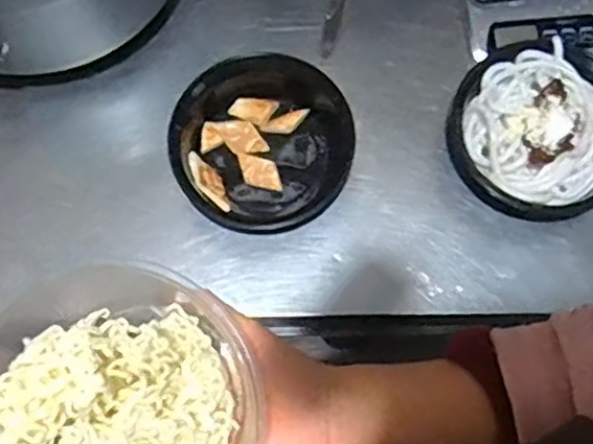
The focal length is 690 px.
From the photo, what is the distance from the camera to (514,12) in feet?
2.37

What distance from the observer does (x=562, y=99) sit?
651 millimetres

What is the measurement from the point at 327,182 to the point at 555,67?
0.25m

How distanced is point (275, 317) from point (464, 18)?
37.9cm

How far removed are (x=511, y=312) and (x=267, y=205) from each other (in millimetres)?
256

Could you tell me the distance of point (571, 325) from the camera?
1.306 feet

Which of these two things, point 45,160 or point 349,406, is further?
point 45,160

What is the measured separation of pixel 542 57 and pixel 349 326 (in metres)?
0.32

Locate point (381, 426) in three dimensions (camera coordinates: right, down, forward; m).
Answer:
(0.051, 0.123, 0.404)

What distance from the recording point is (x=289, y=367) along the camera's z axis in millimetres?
417

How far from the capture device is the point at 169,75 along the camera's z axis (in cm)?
72.9

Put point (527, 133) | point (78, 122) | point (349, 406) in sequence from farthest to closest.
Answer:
point (78, 122) > point (527, 133) > point (349, 406)

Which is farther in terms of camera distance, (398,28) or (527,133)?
(398,28)

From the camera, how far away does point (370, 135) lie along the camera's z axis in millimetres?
700

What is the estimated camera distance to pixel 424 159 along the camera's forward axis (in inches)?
27.49

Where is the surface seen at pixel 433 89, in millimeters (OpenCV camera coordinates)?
(144, -138, 731)

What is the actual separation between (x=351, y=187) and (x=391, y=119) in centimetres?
8.7

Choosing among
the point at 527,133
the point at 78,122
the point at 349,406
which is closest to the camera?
the point at 349,406

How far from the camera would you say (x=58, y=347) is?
33.0 centimetres

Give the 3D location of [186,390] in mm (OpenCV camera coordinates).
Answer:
(-63, 97, 388)

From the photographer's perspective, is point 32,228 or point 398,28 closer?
point 32,228

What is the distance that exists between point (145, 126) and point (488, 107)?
0.34 m

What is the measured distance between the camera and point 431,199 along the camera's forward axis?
68.5cm
